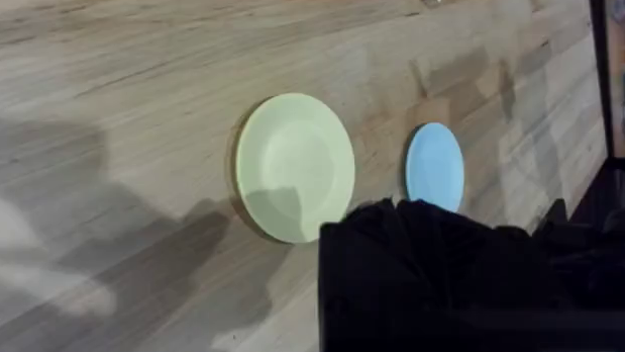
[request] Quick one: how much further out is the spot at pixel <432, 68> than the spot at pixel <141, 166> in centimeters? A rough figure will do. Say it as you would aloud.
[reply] twenty-one centimetres
